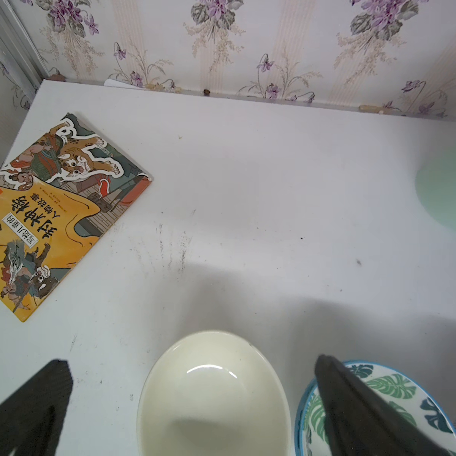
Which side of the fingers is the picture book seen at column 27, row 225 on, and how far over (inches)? The left-right offset of the picture book seen at column 27, row 225 with respect to the end effector is 8.6 inches left.
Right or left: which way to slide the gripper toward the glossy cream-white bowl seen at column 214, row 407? The glossy cream-white bowl seen at column 214, row 407 is positioned to the gripper's right.
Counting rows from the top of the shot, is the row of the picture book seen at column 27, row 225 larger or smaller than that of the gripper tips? The row number is smaller for the picture book seen at column 27, row 225.
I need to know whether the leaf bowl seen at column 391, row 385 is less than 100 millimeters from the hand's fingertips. no
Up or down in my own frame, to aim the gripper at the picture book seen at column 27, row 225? To aim directly at the picture book seen at column 27, row 225, the end effector must shift, in its own frame, down.
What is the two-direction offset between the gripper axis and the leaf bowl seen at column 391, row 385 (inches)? The sideways and vertical offset from the gripper's axis to the leaf bowl seen at column 391, row 385 is 6.6 inches right and 4.8 inches down.
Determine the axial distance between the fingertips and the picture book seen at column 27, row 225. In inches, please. Moving straight along its axis, the tool tip reaches the level of the picture book seen at column 27, row 225 after 9.3 inches.
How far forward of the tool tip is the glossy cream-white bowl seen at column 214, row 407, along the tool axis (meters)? The approach-axis offset between the TCP and the glossy cream-white bowl seen at column 214, row 407 is 0.077 meters.
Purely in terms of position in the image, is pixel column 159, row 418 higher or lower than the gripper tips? In the image, pixel column 159, row 418 appears lower than the gripper tips.
